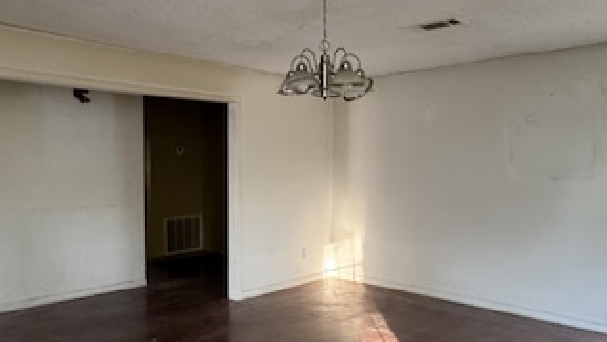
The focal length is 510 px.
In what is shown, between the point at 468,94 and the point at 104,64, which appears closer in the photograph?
the point at 104,64

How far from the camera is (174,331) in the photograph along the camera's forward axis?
14.5 ft

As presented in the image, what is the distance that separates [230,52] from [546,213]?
3286mm

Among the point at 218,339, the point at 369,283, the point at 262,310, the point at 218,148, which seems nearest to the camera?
the point at 218,339

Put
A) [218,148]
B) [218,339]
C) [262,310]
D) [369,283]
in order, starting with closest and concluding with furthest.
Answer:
[218,339] → [262,310] → [369,283] → [218,148]

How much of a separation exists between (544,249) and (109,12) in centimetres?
420

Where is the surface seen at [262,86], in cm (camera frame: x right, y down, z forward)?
(-45, -92, 563)

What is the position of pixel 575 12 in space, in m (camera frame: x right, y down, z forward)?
(1.86, -1.08, 3.50)

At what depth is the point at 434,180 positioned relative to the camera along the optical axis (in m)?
5.57

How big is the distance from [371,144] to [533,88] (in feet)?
6.36

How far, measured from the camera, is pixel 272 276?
5.73m

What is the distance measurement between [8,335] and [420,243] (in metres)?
4.10

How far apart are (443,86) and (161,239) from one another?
15.1 feet

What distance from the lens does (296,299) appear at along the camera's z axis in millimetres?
5465

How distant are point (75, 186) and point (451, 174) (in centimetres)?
404

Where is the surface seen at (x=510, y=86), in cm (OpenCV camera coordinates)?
(201, -81, 497)

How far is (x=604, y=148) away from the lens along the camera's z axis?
4398 millimetres

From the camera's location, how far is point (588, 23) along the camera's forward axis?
3791 mm

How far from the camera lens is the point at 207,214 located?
808 cm

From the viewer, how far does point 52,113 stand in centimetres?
532

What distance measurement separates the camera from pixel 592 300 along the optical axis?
176 inches
